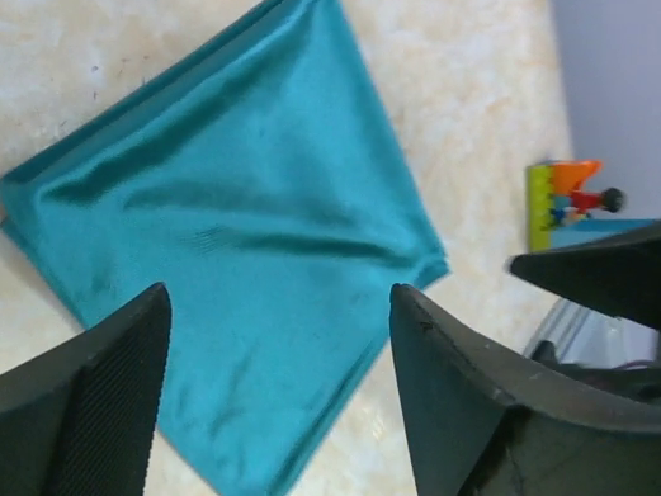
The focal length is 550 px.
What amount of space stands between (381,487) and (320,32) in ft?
1.100

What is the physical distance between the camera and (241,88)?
297 mm

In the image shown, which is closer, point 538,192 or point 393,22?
point 393,22

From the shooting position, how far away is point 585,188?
710 mm

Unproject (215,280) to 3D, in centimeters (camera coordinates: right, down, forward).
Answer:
(-6.4, 1.8, 29.7)

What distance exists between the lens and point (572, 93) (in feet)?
2.076

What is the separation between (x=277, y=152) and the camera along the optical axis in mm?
322

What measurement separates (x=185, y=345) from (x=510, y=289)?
0.374 metres

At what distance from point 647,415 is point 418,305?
6.2 centimetres

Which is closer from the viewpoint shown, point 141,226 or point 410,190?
point 141,226

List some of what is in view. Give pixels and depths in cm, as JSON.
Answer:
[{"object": "napkin", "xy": [240, 227], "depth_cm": 30.6}]

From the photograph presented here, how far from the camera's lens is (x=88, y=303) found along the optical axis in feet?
0.805

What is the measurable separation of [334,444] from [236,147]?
0.714 feet

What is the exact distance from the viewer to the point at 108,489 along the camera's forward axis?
9.6 centimetres

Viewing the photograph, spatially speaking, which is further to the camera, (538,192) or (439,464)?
(538,192)

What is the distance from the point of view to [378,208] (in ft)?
1.301

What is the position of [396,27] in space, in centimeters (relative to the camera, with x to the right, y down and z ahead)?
(4.7, -15.9, 39.5)

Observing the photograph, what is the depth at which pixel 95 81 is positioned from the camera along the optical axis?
0.239 m
